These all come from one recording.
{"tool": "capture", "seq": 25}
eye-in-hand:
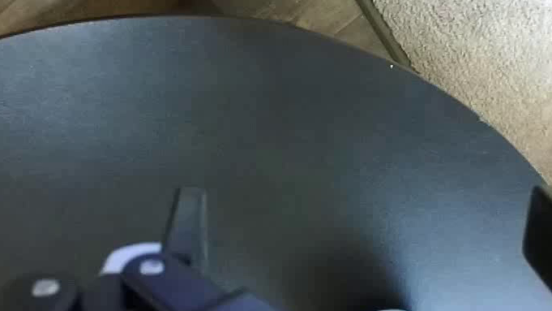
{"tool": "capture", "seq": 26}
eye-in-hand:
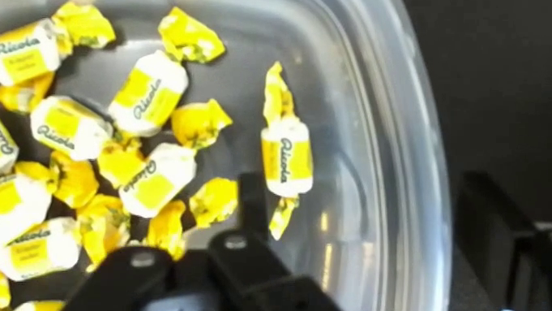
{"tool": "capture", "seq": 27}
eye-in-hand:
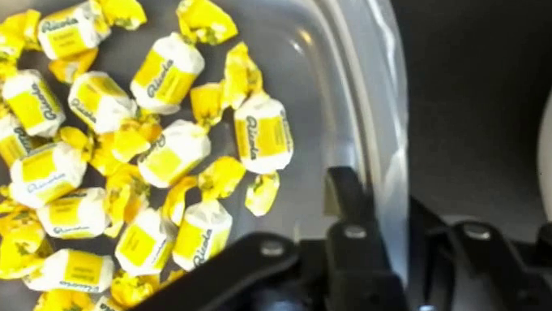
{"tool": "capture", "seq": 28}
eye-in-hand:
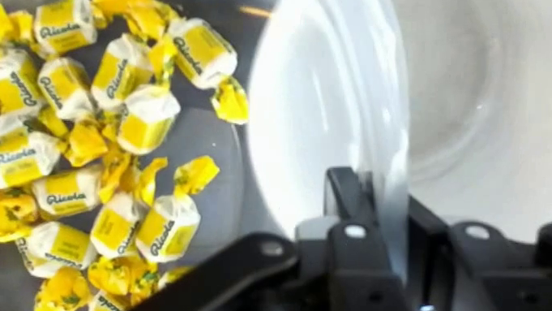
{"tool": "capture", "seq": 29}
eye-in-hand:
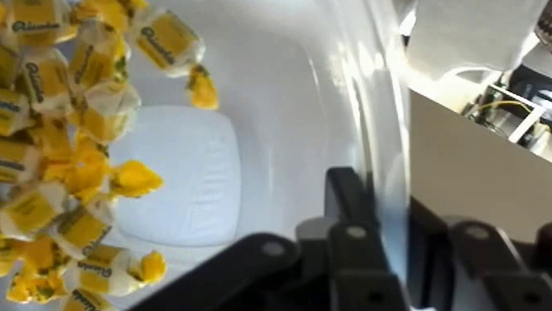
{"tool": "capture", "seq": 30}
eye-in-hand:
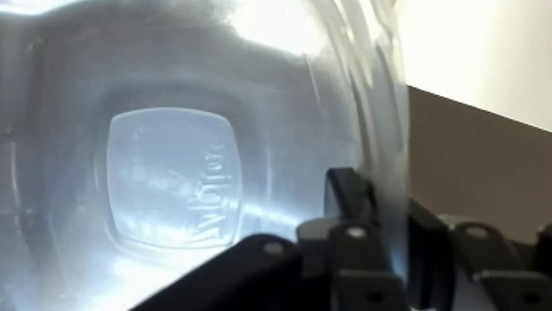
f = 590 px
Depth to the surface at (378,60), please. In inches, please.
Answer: Depth: 6.4 inches.
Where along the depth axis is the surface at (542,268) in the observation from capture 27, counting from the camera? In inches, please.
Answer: The surface at (542,268) in the observation from capture 27 sits about 4.7 inches away.
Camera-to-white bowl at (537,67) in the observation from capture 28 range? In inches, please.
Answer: Estimated at 10.9 inches.
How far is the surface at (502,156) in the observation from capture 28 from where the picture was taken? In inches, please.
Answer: Roughly 11.5 inches from the viewpoint.
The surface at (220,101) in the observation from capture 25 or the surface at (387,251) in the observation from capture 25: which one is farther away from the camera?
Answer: It would be the surface at (387,251) in the observation from capture 25.
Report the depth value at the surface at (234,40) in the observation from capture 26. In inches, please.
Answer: The camera is 8.1 inches from the surface at (234,40) in the observation from capture 26.
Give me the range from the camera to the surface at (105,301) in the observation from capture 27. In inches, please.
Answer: Its depth is about 8.7 inches.
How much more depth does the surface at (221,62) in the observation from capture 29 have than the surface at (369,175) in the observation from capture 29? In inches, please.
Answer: Something like 1.6 inches.
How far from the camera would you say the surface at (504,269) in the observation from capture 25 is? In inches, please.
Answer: Roughly 26.1 inches.
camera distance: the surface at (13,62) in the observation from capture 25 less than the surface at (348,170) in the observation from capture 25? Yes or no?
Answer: yes
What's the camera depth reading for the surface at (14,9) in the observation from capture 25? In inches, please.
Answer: 49.2 inches, roughly.
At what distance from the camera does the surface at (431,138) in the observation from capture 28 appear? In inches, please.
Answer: The surface at (431,138) in the observation from capture 28 sits about 12.4 inches away.
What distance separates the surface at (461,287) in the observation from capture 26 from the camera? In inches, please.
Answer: 9.1 inches, roughly.
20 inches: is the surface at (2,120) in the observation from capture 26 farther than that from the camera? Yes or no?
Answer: no
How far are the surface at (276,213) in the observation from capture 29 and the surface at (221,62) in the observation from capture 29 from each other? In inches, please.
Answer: Best guess: 2.3 inches.
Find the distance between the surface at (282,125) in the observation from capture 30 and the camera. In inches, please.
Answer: Approximately 8.1 inches.
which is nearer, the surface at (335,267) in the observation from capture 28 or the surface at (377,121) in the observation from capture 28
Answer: Looks like the surface at (335,267) in the observation from capture 28.
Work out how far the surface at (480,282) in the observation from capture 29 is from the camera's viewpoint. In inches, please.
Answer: 4.1 inches or so.
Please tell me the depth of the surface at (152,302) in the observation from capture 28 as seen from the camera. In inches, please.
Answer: Maybe 4.0 inches.
